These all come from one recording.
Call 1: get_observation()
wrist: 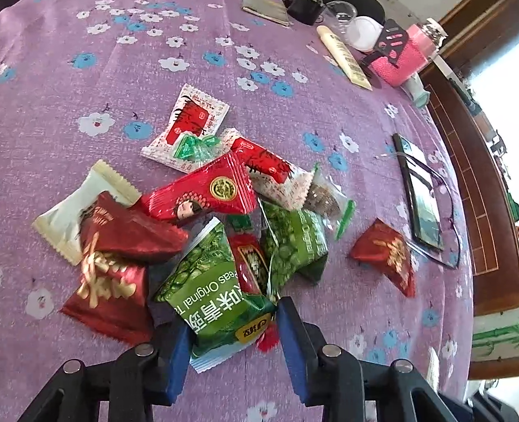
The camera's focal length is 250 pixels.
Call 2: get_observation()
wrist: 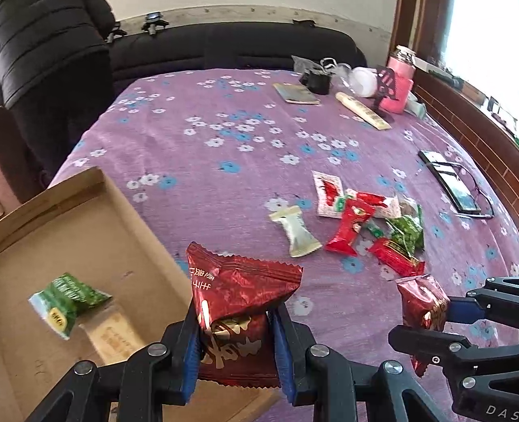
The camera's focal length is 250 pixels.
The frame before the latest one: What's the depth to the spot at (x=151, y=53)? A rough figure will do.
18 centimeters.

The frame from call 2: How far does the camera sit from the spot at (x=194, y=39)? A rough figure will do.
117 centimeters.

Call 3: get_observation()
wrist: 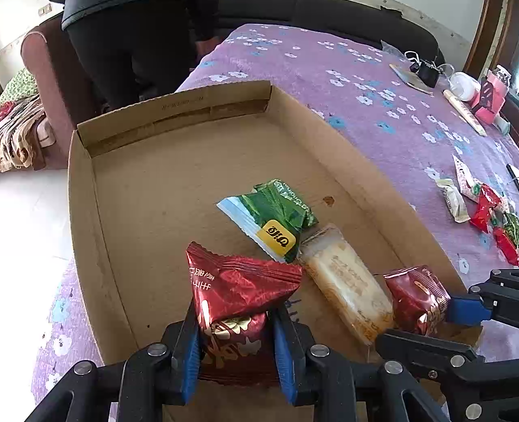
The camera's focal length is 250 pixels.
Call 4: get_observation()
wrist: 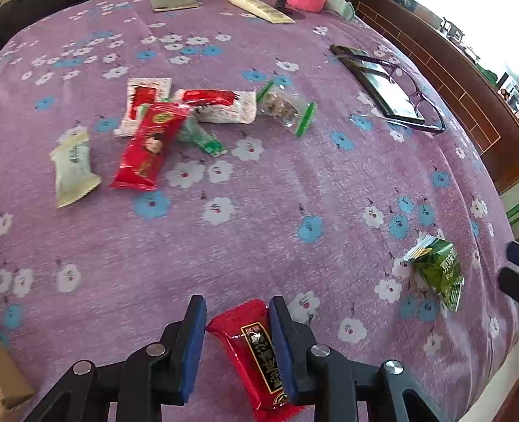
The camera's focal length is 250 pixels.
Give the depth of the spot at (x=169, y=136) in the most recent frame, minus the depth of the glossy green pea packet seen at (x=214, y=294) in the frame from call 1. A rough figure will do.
5 centimeters.

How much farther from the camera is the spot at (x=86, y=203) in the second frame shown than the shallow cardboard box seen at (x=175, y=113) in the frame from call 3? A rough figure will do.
4 centimeters.

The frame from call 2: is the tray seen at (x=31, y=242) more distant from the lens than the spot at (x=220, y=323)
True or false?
True.

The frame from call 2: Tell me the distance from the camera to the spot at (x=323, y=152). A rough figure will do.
37 centimeters.

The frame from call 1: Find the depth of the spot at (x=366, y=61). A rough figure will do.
37 centimeters.

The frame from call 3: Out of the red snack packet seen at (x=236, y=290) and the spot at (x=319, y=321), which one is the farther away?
The spot at (x=319, y=321).

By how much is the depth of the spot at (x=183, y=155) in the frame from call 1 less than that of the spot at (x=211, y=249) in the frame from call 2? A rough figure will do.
9 centimeters.

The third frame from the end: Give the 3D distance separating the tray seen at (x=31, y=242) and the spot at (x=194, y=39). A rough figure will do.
143 centimeters.

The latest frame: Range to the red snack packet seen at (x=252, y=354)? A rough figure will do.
10 centimeters.

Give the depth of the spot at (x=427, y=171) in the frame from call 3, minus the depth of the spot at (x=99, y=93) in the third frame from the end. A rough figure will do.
-41 centimeters.

